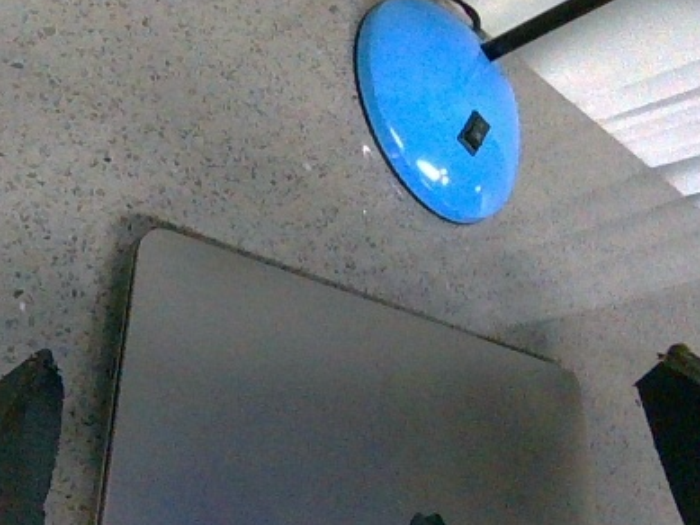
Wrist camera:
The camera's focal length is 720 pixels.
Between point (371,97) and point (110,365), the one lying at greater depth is point (371,97).
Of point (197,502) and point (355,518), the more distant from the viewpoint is point (355,518).
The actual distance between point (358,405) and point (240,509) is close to 7.5 centimetres.
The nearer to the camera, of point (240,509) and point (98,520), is point (98,520).
